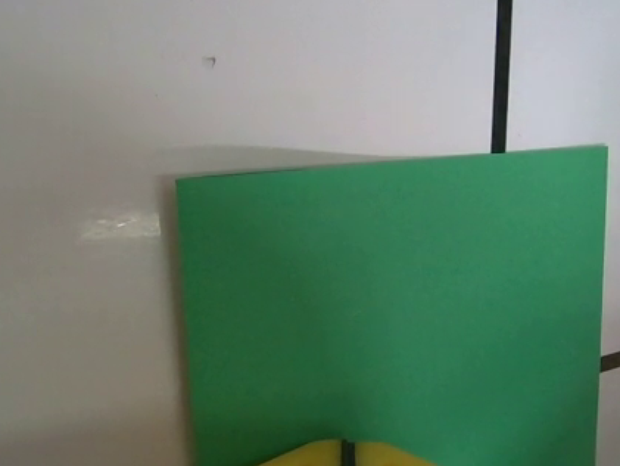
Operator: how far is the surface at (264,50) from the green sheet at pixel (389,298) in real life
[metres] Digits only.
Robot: 0.043
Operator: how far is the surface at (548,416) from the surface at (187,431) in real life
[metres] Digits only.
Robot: 0.079
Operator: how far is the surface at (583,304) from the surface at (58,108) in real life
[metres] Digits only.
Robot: 0.107
